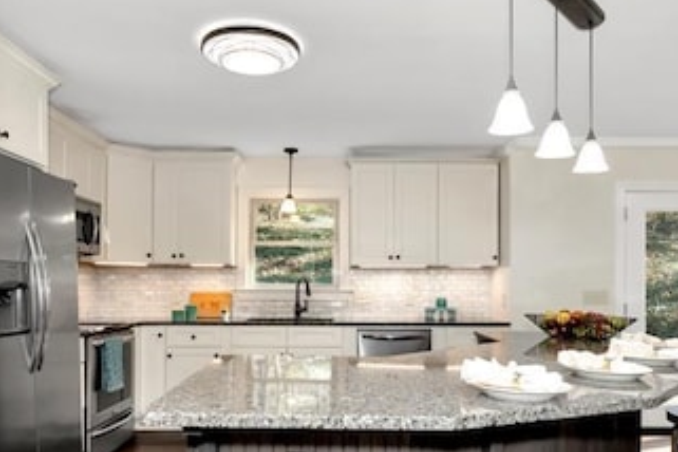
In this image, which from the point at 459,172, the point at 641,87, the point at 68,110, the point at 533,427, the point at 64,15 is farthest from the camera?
the point at 459,172

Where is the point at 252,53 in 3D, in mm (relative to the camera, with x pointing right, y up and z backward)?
(-396, 779, -2848)

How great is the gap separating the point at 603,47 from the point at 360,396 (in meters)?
2.30

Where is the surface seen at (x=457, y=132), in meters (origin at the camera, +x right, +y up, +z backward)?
(0.92, 0.69, -4.52)

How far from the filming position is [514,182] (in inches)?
184

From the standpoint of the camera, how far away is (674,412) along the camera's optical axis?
225 centimetres

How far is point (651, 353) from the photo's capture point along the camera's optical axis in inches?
82.0

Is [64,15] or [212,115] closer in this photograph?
[64,15]

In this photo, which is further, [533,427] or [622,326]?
[622,326]

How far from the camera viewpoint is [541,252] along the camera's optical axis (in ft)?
15.0

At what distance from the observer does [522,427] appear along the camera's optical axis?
5.39 feet

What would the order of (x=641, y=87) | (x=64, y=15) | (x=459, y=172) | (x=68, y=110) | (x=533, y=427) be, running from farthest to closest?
(x=459, y=172)
(x=68, y=110)
(x=641, y=87)
(x=64, y=15)
(x=533, y=427)

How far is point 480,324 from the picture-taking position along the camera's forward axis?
4637 mm

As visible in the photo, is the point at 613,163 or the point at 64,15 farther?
the point at 613,163

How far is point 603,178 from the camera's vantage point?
4.59m

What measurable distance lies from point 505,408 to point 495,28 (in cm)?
192

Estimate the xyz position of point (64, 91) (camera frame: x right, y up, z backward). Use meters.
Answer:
(-1.64, 0.77, -3.70)

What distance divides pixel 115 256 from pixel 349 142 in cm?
212

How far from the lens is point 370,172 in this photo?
5.07 m

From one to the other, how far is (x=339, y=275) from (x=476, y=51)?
2771 millimetres

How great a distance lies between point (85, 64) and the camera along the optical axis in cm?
326

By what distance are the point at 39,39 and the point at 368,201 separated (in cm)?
276

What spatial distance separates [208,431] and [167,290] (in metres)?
4.02
